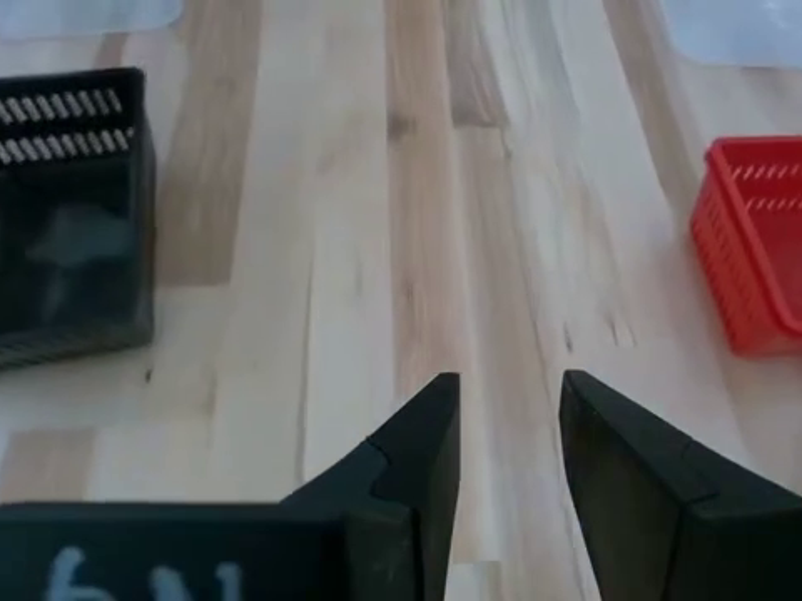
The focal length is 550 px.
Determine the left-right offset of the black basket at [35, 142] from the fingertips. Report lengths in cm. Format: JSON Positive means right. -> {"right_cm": -25.4}
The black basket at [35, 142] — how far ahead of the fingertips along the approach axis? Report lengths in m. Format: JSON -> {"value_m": 0.224}
